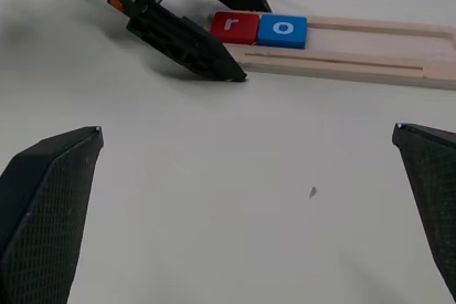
Question: I'd like to know the width of the blue tile at (x=280, y=30). Report lengths in inches. Round it.
Answer: 1

